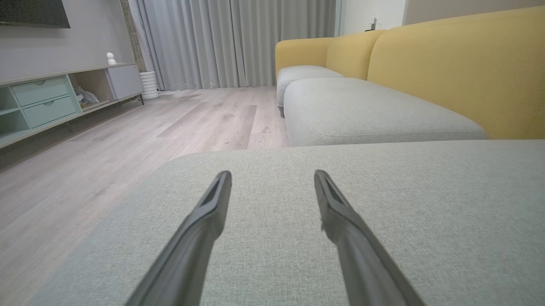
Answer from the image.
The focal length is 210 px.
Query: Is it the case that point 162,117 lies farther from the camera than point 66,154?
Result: yes
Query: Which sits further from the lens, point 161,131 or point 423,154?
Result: point 161,131
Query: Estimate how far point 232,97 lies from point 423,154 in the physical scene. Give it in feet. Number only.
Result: 8.6
